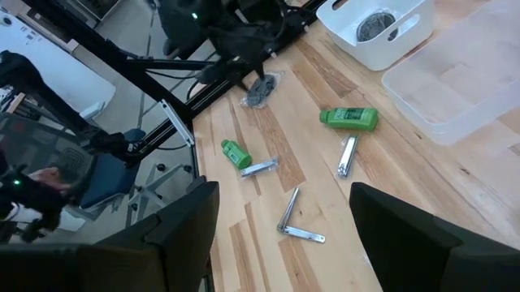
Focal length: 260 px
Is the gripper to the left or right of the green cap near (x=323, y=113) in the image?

left

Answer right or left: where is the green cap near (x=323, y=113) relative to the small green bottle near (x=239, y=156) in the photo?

right

